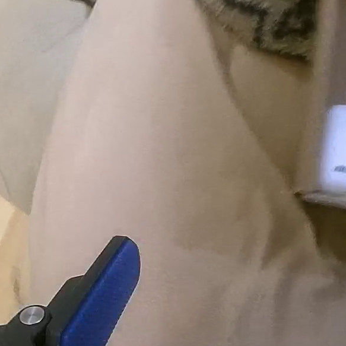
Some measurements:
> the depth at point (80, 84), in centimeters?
27.6cm
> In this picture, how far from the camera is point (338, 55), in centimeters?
21.0cm
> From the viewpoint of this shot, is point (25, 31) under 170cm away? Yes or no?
yes
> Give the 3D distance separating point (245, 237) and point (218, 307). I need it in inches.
1.7in
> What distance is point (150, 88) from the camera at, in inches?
10.0in
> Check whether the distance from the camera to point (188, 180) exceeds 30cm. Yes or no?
no
